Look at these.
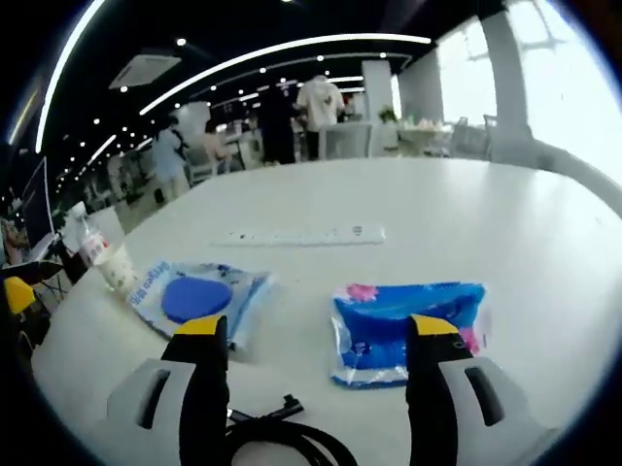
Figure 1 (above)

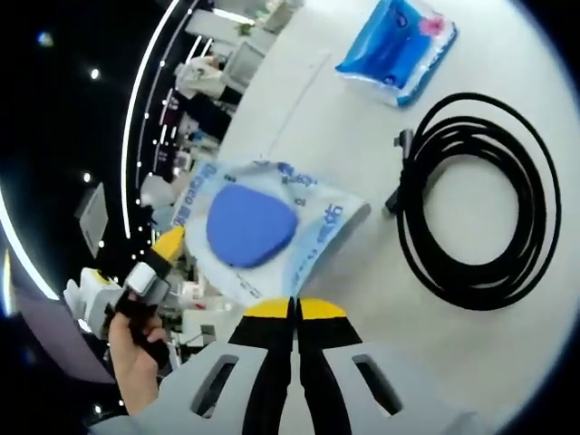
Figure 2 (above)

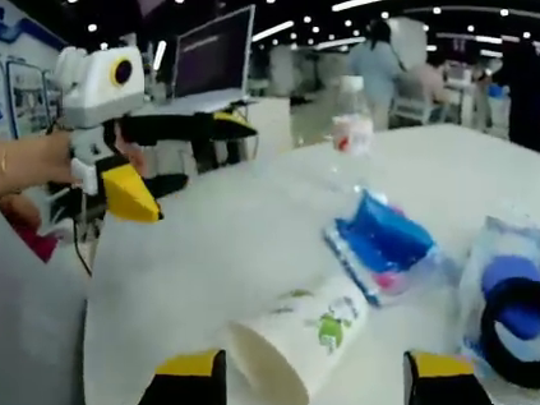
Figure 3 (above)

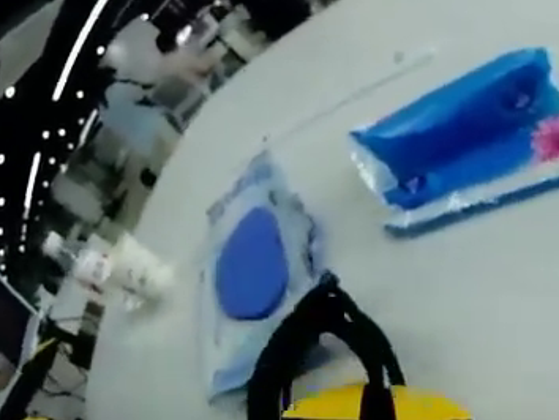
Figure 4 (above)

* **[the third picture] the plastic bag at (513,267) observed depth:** 18 cm
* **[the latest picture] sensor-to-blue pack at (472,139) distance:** 17 cm
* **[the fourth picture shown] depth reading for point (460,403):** 11 cm
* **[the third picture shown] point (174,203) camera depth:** 46 cm
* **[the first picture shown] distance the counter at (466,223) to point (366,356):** 29 cm
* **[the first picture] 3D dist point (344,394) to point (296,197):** 42 cm
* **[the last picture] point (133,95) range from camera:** 258 cm
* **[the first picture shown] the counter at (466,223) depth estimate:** 29 cm
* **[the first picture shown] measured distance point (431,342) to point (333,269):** 17 cm
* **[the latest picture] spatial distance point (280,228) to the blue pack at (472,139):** 16 cm
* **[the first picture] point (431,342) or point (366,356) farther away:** Point (366,356)
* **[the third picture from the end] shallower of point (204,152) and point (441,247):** Point (441,247)
